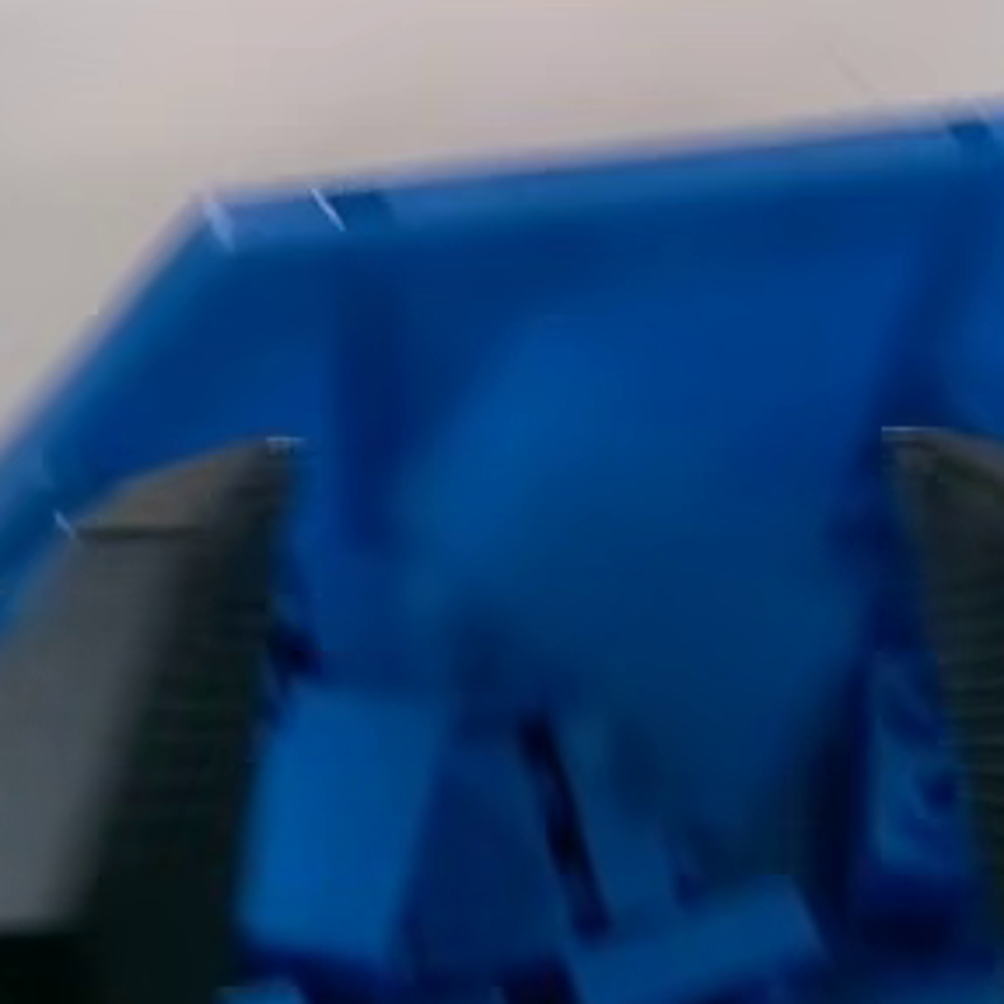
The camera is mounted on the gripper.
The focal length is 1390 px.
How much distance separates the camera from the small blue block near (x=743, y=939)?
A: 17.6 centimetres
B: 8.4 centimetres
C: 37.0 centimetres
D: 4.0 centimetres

A: 17.6 centimetres

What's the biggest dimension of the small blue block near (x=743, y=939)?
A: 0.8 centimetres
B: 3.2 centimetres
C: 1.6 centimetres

B: 3.2 centimetres

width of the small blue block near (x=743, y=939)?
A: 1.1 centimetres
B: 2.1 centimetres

A: 1.1 centimetres

